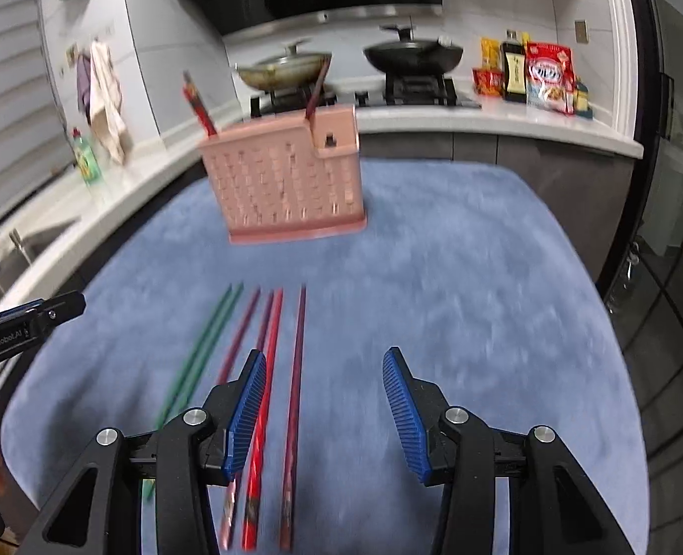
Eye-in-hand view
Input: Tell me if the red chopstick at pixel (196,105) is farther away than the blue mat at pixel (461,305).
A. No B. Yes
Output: B
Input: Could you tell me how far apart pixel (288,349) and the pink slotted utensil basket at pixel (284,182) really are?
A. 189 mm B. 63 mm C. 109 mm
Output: A
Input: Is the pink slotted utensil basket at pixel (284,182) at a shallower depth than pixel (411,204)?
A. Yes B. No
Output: A
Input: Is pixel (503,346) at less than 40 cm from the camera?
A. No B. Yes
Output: B
